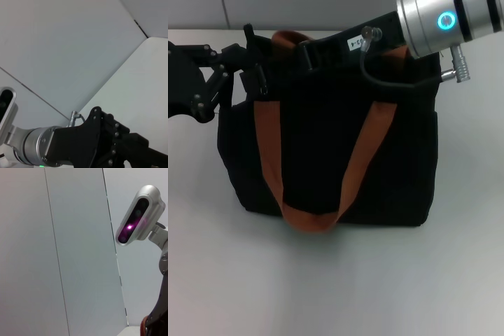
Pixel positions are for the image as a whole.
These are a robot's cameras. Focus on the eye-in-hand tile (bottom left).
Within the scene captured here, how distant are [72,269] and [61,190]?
0.887 ft

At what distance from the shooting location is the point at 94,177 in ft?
3.051

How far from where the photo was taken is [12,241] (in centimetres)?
53.7

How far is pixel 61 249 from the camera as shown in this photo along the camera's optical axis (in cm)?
69.2

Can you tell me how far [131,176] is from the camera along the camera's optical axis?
934 millimetres

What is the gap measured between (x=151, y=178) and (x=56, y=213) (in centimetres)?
44.9

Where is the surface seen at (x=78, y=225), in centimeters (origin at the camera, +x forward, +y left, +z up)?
(79.0, 1.9, 9.7)

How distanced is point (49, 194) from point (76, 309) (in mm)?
385

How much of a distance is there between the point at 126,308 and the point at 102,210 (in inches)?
17.93

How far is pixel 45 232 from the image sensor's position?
2.100ft

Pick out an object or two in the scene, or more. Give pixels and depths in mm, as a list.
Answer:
- grey panelled wall [31, 252]: 583 mm

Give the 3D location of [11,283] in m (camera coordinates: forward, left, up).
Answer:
(0.518, 0.179, -0.077)

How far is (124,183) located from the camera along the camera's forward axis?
951mm

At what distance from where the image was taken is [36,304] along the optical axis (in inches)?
22.65

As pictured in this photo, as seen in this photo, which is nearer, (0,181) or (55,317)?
(0,181)

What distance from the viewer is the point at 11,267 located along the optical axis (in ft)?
1.723

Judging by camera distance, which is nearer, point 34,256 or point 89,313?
point 34,256

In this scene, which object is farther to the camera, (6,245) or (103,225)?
(103,225)
